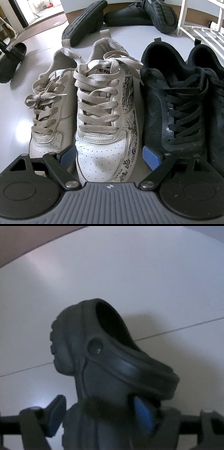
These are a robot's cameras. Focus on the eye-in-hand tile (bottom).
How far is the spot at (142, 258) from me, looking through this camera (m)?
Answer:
about 0.340m
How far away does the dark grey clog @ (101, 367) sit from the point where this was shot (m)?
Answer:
about 0.140m
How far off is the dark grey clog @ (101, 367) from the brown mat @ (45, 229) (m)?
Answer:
about 0.483m
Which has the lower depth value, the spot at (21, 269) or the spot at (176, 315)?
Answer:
the spot at (176, 315)
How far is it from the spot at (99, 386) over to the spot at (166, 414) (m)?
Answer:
about 0.058m
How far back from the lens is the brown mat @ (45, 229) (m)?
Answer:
about 0.458m
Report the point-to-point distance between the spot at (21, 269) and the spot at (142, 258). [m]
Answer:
about 0.289m
